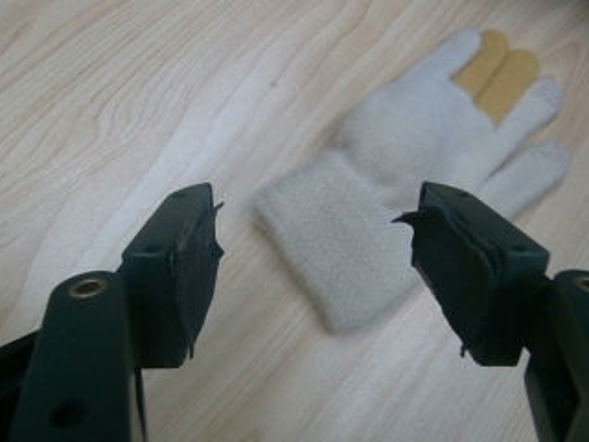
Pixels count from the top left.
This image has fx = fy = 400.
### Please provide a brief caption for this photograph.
Pale knitted glove between gripper jaws

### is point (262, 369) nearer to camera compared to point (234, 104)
Yes

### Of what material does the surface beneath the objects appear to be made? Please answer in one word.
Wood

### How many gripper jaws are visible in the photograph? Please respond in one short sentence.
There are two gripper jaws visible.

